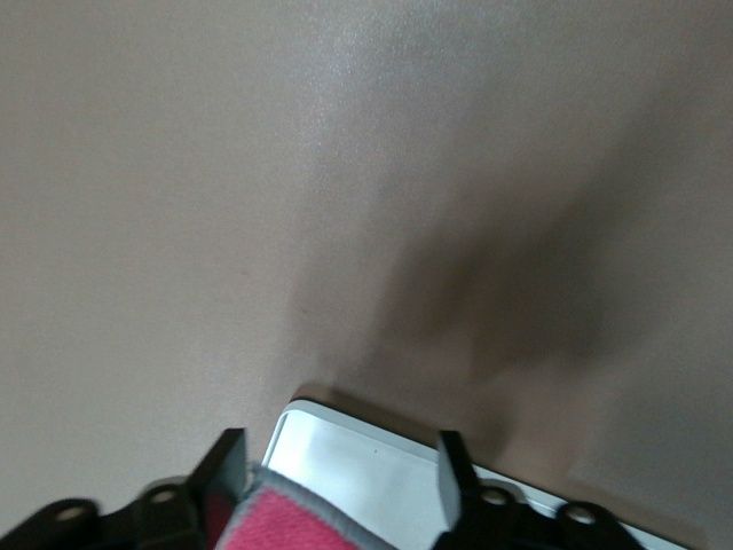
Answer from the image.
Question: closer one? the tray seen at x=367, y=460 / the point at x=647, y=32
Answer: The point at x=647, y=32

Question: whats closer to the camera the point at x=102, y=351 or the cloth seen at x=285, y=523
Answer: The cloth seen at x=285, y=523

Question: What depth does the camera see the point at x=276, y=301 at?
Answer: Around 202 mm

